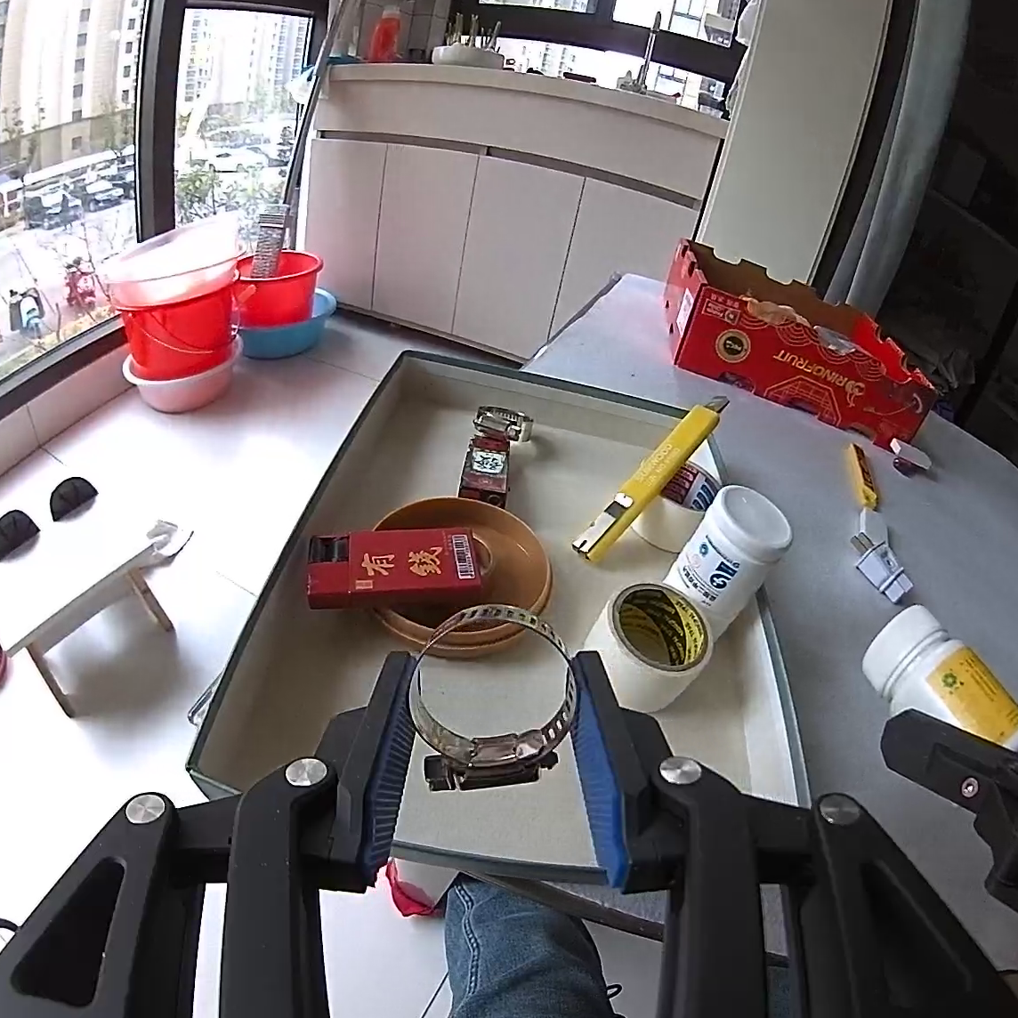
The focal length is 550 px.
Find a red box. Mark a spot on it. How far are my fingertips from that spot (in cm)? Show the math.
Where the fingertips would meet: pixel (490, 674), depth ≈ 13.1 cm
Red box: pixel (368, 568), depth ≈ 20.8 cm
Forward = object depth - fingertip depth = 20.8 - 13.1 = 7.7 cm
Right of the fingertips ≈ -4.7 cm
Down from the fingertips ≈ -2.1 cm
Distance = √(forward² + right² + down²) = √(7.7² + (-4.7)² + (-2.1)²) = 9.3 cm
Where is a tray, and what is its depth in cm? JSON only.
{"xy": [299, 664], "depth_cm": 19.9}
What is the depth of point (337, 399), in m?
1.326
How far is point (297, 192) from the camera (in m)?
1.414
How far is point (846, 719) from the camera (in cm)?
22.5
